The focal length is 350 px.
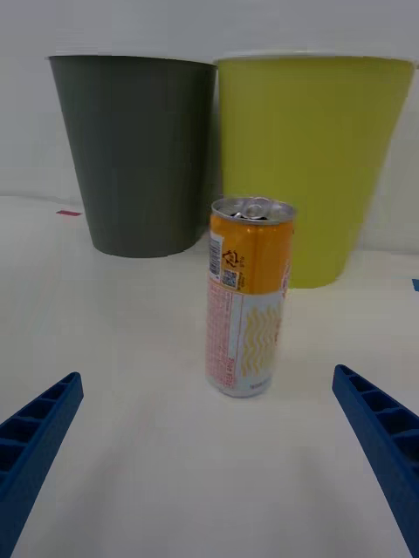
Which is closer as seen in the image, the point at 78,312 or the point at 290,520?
the point at 290,520

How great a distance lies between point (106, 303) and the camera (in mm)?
354

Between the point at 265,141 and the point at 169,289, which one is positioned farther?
the point at 169,289

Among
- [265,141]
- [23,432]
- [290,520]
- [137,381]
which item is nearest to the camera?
[23,432]

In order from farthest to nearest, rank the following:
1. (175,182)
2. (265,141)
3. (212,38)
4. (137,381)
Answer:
(212,38)
(175,182)
(265,141)
(137,381)

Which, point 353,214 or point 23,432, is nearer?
point 23,432

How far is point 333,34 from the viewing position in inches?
16.56

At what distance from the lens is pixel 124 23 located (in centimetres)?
49.2

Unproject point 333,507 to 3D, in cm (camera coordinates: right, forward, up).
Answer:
(6.8, 18.0, -12.1)

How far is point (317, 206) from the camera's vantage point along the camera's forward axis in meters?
0.348

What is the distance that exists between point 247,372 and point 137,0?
0.533 m

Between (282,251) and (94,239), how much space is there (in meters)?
0.337

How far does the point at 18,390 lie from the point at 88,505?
107 millimetres

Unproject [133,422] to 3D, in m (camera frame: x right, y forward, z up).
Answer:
(-0.047, 0.224, -0.092)

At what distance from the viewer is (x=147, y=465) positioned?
198 mm

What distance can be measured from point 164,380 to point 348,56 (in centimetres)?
29.3

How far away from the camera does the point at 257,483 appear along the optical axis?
19.1 centimetres

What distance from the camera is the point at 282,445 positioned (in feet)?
0.699

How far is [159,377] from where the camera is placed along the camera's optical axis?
0.263m

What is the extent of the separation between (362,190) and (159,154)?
22.2 centimetres

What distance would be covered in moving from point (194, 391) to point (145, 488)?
0.255 feet

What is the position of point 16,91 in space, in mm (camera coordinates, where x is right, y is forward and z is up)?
(-332, 594, 334)

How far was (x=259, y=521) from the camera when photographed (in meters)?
0.173
